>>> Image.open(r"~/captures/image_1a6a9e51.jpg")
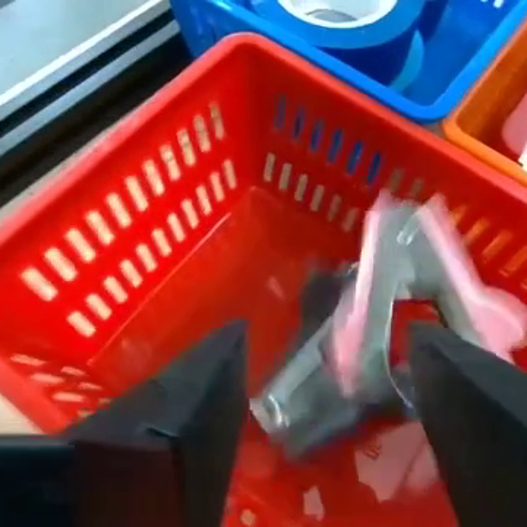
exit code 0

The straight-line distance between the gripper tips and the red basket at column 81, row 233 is 0.071 metres.
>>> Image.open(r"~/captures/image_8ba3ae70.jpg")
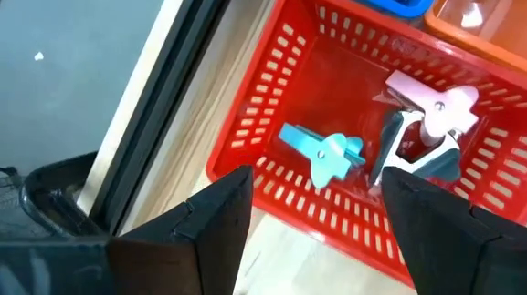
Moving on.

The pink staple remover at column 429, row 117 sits 0.080 metres from the gripper's fingertips.
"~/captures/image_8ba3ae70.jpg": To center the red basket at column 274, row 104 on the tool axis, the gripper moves 0.023 metres left and 0.008 metres up.
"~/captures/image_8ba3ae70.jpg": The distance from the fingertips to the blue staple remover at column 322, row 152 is 0.058 metres.
